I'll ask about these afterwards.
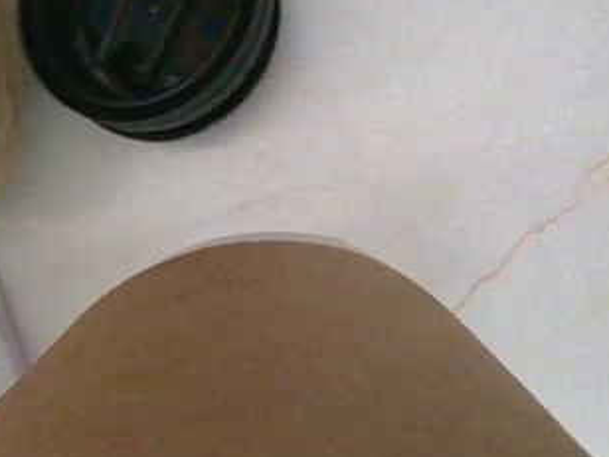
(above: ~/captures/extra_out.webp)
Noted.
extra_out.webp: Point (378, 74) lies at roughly 30.2 cm from the camera.
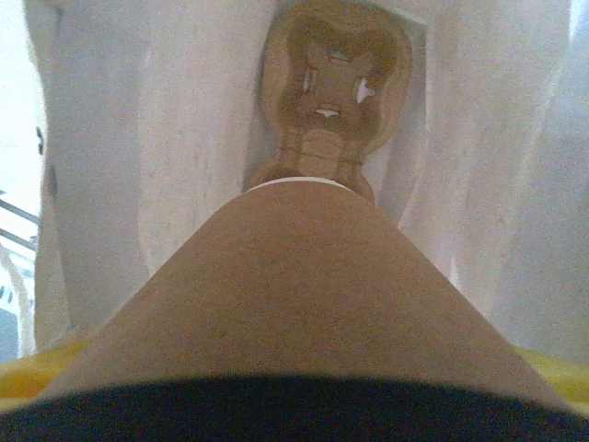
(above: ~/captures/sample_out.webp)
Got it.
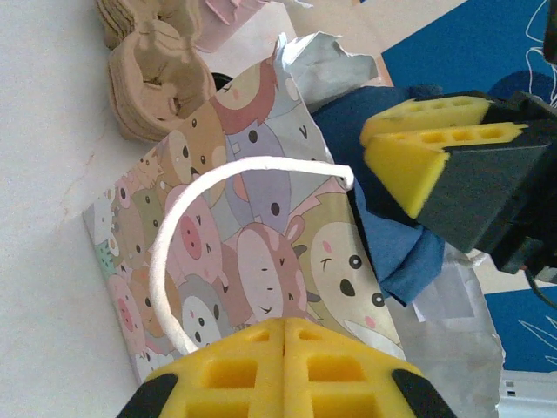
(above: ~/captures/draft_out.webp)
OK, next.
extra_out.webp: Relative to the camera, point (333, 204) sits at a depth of 30.6 cm.
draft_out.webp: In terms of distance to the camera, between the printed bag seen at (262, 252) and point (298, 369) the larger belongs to the printed bag seen at (262, 252).
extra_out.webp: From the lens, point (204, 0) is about 28.1 cm away.
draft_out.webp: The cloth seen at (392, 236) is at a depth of 13.7 cm.
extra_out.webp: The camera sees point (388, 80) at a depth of 30.2 cm.
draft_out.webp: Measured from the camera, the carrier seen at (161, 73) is 36.8 cm away.
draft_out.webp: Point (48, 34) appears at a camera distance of 33.8 cm.
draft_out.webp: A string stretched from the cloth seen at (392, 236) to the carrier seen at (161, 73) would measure 32.8 cm.
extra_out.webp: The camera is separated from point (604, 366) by 29.5 cm.
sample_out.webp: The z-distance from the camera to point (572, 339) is 35.5 cm.
